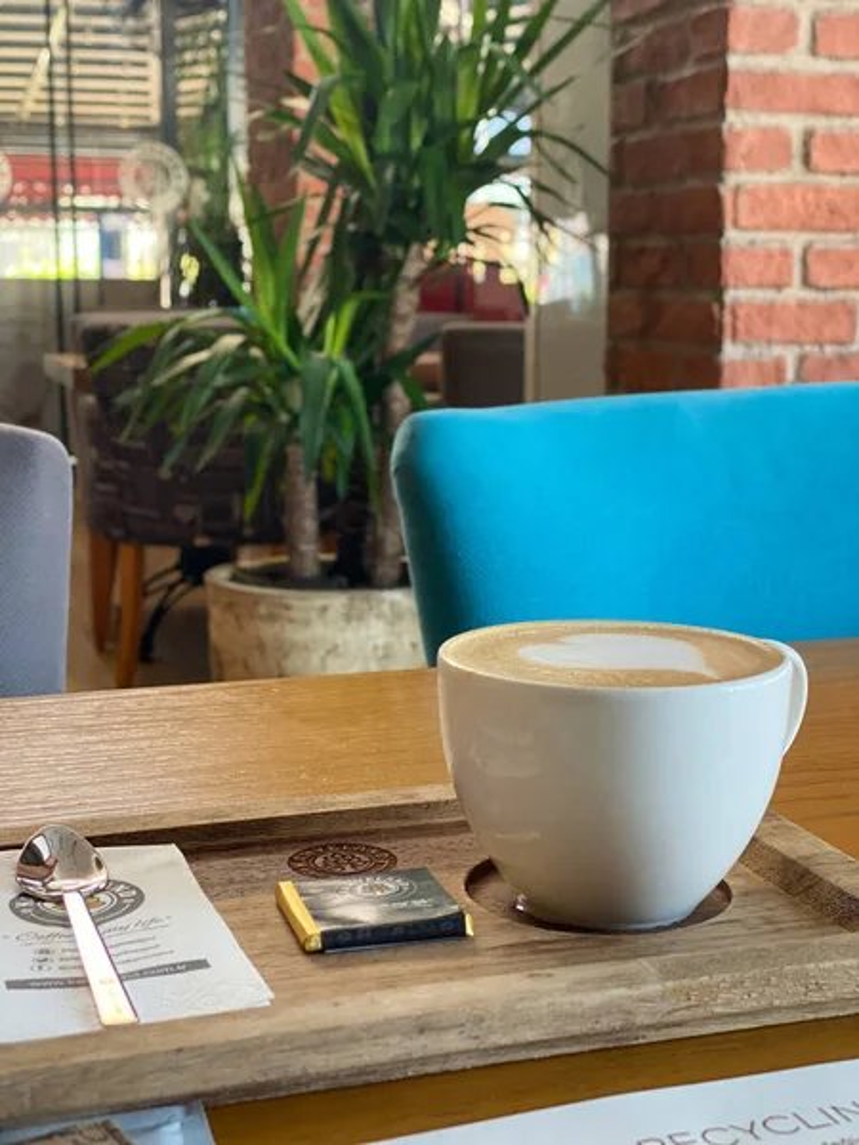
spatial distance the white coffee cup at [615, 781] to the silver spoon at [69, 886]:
193 millimeters
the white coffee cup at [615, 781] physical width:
108 millimeters
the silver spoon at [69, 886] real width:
25 millimeters
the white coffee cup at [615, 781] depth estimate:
804 millimeters
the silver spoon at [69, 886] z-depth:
843 millimeters
